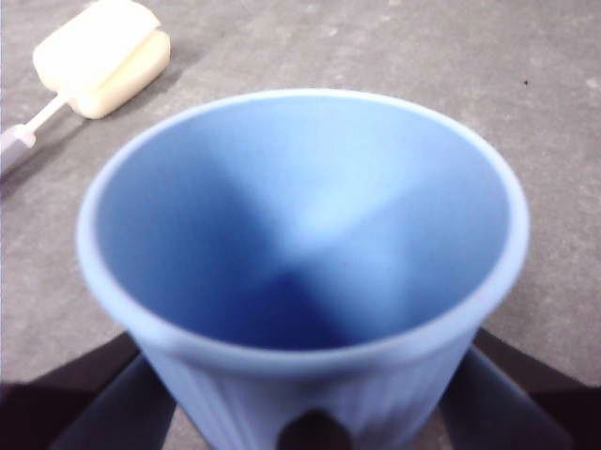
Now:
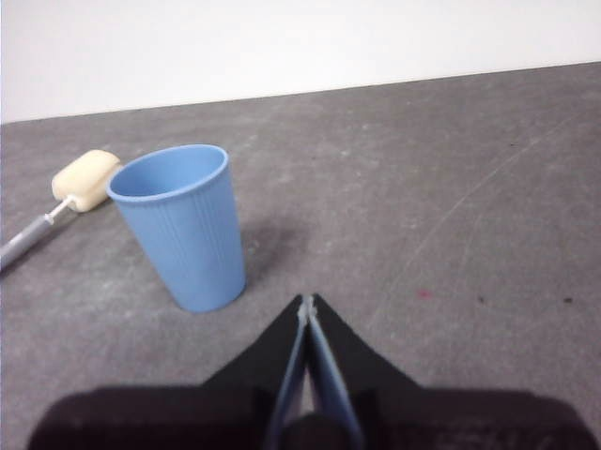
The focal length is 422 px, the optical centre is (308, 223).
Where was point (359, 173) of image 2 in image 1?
out of view
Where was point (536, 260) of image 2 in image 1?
out of view
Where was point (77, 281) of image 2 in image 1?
[57, 310]
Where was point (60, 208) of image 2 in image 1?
[48, 113]
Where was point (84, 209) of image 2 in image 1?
[95, 114]
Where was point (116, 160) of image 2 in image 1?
[155, 22]
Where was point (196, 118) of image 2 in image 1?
out of view
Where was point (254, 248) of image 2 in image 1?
hidden
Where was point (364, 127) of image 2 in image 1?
out of view
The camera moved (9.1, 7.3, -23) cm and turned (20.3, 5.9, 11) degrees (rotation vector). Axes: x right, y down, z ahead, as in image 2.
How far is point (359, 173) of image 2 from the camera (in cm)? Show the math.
Same point in image 1: out of view, so can't triangulate
Estimated depth ~ 46.7 cm
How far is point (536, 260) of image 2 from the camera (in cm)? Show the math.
Same point in image 1: out of view, so can't triangulate
Estimated depth ~ 30.6 cm
